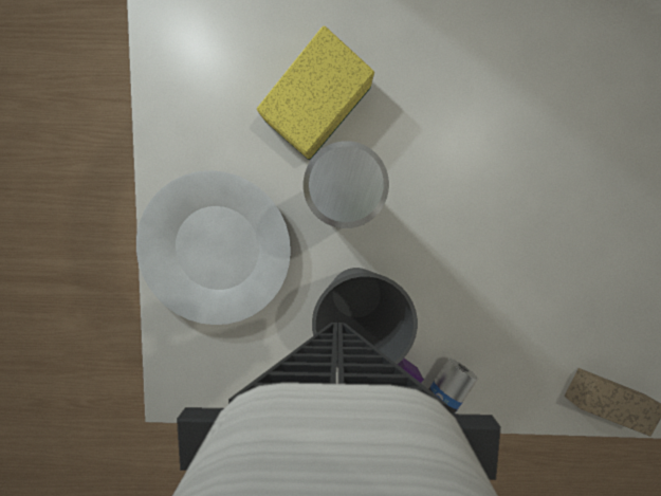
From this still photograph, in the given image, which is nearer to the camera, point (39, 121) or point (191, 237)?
point (191, 237)

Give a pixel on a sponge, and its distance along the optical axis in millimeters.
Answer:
(316, 93), 278 millimeters

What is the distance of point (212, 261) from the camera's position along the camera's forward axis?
0.324m

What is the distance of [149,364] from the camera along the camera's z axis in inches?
13.42

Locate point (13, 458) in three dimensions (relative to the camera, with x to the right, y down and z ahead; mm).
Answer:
(-1117, 741, 1085)

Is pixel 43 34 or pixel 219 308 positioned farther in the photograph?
pixel 43 34

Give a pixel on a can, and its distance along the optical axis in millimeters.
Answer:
(346, 184), 186 millimeters

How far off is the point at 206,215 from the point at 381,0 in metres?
0.272

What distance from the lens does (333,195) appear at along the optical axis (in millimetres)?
187

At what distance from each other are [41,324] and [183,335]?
3.538 ft

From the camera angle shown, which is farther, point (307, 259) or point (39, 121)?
point (39, 121)

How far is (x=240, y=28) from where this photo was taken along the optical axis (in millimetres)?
305

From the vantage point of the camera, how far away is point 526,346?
0.332 m

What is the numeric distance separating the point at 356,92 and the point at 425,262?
0.587ft

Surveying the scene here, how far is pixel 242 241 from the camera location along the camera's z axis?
0.322m

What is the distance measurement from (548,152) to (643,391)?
0.920 ft

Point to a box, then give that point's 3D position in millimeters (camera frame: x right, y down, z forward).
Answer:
[614,402], at (287, 156, 311)

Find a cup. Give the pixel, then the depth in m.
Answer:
[369, 311], 0.327 m

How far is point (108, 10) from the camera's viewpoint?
0.934 m

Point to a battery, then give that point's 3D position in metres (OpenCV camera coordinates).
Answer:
(454, 384), at (0.122, 0.135, 0.305)

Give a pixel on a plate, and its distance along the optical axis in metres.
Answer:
[213,248], 0.323 metres

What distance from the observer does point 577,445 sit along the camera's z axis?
1045 mm

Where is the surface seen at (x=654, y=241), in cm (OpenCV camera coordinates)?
(33.4, -0.6, 31.9)
